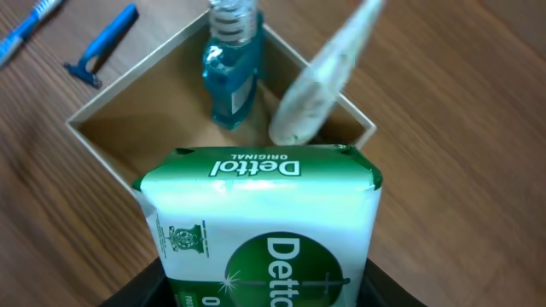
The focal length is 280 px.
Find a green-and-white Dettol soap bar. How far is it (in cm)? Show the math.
Position in the image: (260, 212)
Opposite edges: (149, 225), (372, 225)
Apparent size = 372 - 149 = 223 px
Physical size ≈ 5.0 cm
Depth = focal length × physical size / apparent size = 280 × 5.0 / 223 = 6.3 cm
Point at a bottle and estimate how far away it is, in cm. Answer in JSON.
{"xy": [234, 47], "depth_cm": 20.4}
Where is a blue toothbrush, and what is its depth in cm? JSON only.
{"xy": [18, 38], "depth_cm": 32.4}
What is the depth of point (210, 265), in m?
0.07
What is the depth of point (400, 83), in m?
0.38
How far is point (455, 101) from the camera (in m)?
0.38
